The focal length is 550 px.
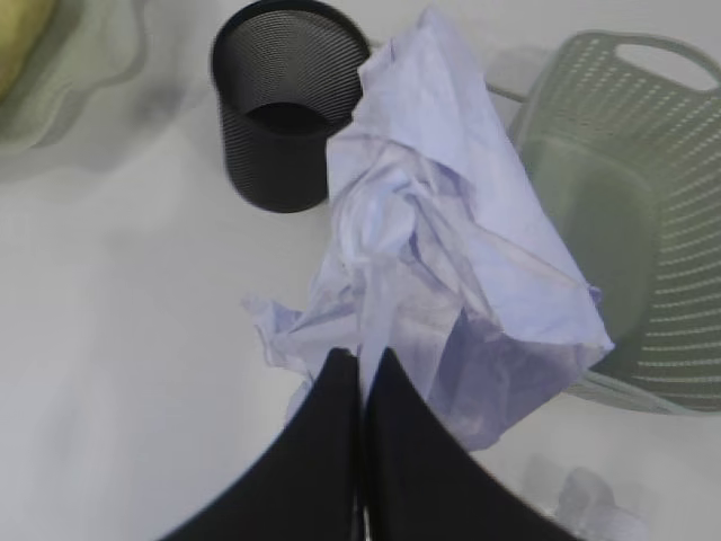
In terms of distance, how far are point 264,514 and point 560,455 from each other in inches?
12.72

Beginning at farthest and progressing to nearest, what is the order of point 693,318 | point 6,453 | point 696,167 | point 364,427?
1. point 696,167
2. point 693,318
3. point 6,453
4. point 364,427

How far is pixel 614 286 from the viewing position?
38.4cm

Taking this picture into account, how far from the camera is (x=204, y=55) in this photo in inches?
15.61

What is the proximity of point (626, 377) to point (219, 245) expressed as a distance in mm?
274

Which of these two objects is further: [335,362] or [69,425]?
[69,425]

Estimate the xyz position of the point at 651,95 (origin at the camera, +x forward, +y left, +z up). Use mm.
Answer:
(366, -190, 101)

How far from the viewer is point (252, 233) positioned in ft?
1.174

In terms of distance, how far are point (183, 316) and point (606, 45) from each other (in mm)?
306

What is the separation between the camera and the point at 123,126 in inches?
14.53

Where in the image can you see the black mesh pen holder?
(275, 107)

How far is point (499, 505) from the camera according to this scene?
0.066m

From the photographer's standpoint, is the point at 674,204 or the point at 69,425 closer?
the point at 69,425

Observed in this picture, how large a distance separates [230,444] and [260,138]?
6.78 inches

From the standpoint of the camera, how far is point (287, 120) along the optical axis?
37.7 cm

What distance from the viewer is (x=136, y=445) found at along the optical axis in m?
0.307

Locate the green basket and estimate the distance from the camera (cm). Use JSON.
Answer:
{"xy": [632, 225], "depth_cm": 40.1}

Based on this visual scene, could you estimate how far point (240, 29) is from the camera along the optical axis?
0.293 meters

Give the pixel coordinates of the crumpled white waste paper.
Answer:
(434, 265)

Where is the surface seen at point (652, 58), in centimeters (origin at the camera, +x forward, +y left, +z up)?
(44.9, -23.4, 15.4)
